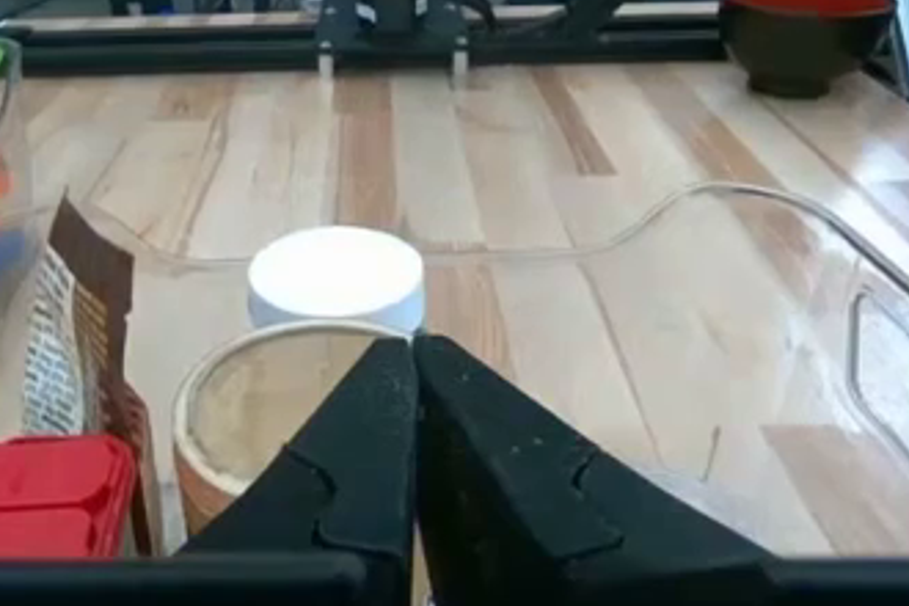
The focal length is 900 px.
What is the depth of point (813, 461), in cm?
32.2
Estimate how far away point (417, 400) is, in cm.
8.6
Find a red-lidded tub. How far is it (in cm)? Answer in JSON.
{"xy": [15, 497], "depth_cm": 19.5}
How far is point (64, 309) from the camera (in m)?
0.236
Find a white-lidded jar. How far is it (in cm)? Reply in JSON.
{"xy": [334, 279], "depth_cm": 22.9}
